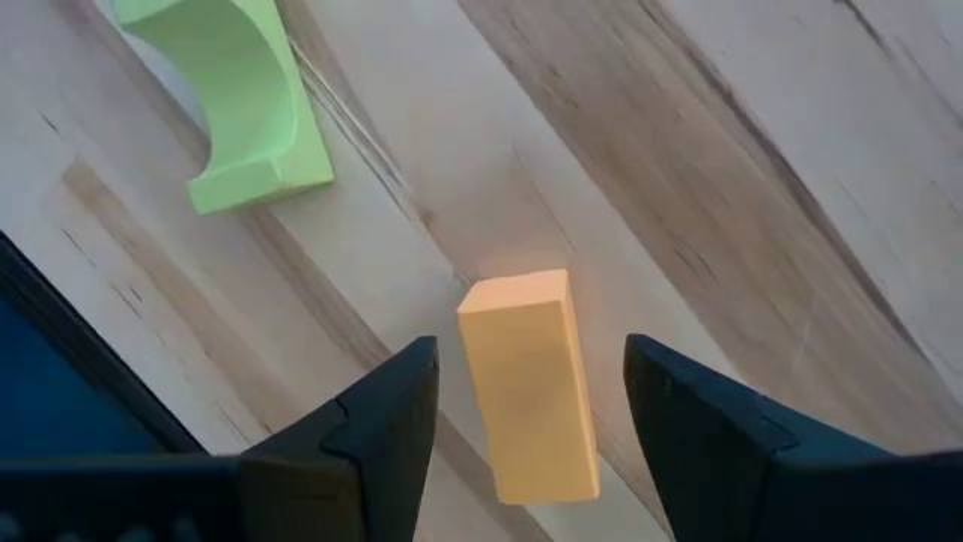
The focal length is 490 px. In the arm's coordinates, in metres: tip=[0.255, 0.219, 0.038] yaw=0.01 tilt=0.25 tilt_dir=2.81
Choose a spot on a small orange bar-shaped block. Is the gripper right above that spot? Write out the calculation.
Small orange bar-shaped block: at (525, 384)
Where the gripper would land: (548, 328)
Error right in the picture ≈ -0.005 m
Error up in the picture ≈ -0.016 m
Picture right, in the arm's axes = (cos(yaw), sin(yaw)) = (cos(0.01), sin(0.01)) = (1.000, 0.010)
Picture up, in the arm's axes = (-sin(yaw), cos(yaw)) = (-0.010, 1.000)
Move = error right * picture right + error up * picture up = -0.005 * (1.000, 0.010) + (-0.016) * (-0.010, 1.000) = (-0.005, -0.016) m
Target = tip + move = (0.255, 0.219) + (-0.005, -0.016) = (0.250, 0.203) m
Length of the move = sqrt((-0.005)^2 + (-0.016)^2) = 0.017 m
Lined up (within 0.02 m)? 0.017 < 0.02, so yes
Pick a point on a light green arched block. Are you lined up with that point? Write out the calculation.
Light green arched block: at (238, 94)
Where the gripper would land: (548, 328)
Error right in the picture ≈ -0.088 m
Error up in the picture ≈ 0.058 m
Picture right, in the arm's axes = (cos(yaw), sin(yaw)) = (cos(0.01), sin(0.01)) = (1.000, 0.010)
Picture up, in the arm's axes = (-sin(yaw), cos(yaw)) = (-0.010, 1.000)
Move = error right * picture right + error up * picture up = -0.088 * (1.000, 0.010) + 0.058 * (-0.010, 1.000) = (-0.089, 0.057) m
Target = tip + move = (0.255, 0.219) + (-0.089, 0.057) = (0.166, 0.276) m
Length of the move = sqrt((-0.089)^2 + 0.057^2) = 0.106 m
Lined up (within 0.02 m)? 0.106 >= 0.02, so no
